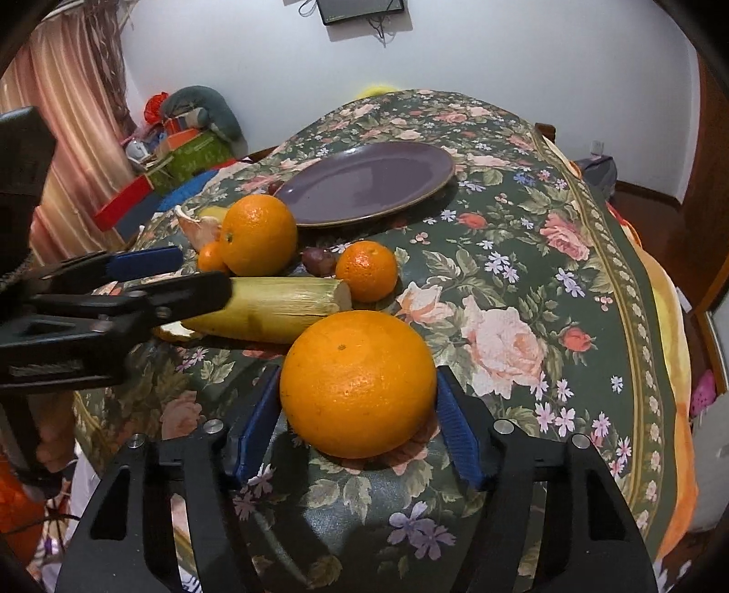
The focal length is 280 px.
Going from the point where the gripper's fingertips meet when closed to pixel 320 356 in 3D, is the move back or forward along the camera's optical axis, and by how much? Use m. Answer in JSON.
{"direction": "back", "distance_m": 0.032}

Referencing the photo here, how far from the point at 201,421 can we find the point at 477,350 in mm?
148

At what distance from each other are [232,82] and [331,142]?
4.702ft

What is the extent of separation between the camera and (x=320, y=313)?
136 millimetres

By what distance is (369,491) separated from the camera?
94mm

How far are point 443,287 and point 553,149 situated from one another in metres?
0.53

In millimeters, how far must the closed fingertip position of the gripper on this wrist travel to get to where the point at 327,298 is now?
42

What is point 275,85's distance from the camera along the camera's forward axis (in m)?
1.19

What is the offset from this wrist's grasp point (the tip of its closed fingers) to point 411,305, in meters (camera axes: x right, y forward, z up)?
(0.030, 0.030, 0.035)

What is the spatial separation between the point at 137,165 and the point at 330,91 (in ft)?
4.19

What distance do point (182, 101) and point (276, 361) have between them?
73.66 inches

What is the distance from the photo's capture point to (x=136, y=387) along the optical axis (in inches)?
5.84

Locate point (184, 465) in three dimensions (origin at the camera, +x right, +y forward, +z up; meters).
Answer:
(-0.044, 0.054, -0.042)

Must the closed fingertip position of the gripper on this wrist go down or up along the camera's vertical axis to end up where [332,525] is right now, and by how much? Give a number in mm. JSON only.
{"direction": "down", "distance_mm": 50}

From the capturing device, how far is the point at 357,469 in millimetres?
103

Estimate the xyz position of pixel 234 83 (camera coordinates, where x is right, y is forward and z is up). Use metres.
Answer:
(-0.721, 1.176, 1.299)

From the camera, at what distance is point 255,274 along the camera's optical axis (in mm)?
201

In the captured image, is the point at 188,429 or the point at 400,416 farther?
the point at 188,429

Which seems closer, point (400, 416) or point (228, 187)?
point (400, 416)

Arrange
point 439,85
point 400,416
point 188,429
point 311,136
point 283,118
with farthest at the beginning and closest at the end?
point 283,118, point 439,85, point 311,136, point 188,429, point 400,416

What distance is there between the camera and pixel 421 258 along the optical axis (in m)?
0.18

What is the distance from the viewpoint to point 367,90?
1160mm

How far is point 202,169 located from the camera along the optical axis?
108.3 centimetres

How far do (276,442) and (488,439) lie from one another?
92 millimetres

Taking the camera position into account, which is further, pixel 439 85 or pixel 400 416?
pixel 439 85

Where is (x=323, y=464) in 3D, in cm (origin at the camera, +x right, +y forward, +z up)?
(-1.4, 10.6, -6.9)

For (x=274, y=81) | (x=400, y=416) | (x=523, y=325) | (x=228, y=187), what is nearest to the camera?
(x=400, y=416)
